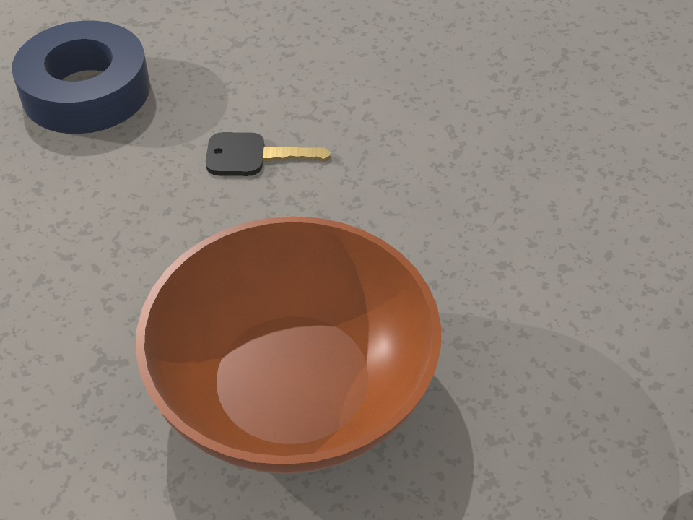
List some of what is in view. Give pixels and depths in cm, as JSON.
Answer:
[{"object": "bowl", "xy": [289, 344], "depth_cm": 38.0}]

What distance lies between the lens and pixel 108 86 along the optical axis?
456 mm

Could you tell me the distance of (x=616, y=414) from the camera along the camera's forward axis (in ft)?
1.196

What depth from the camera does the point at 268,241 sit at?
38.4cm

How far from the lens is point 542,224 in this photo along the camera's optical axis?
426 mm

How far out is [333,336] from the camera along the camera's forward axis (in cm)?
38.2

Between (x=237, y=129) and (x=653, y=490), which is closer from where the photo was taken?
(x=653, y=490)

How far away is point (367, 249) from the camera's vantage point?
0.376 m

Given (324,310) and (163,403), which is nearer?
(163,403)

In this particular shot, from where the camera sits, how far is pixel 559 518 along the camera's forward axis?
338 mm

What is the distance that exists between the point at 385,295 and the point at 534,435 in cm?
7.5

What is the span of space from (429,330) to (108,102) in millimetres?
199

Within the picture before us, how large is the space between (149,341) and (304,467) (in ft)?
0.245

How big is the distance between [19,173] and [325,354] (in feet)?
0.567

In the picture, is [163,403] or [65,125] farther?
[65,125]

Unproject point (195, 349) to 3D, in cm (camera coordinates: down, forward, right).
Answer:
(3.4, 37.1, -5.6)

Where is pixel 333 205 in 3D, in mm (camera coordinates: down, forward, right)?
(-24, 433, -6)

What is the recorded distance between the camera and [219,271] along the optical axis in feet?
1.247
